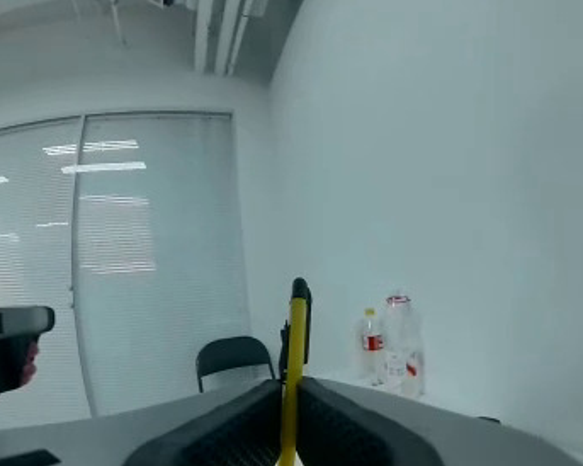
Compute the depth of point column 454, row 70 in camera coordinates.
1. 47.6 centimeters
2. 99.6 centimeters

1.

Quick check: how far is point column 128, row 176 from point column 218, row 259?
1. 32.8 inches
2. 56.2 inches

1.

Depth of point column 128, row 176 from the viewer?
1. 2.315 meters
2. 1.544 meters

2.

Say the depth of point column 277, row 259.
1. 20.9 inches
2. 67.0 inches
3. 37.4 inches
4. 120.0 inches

2.

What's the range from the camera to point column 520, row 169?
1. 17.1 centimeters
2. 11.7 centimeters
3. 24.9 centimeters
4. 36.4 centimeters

4.

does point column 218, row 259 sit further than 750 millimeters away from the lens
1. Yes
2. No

1.

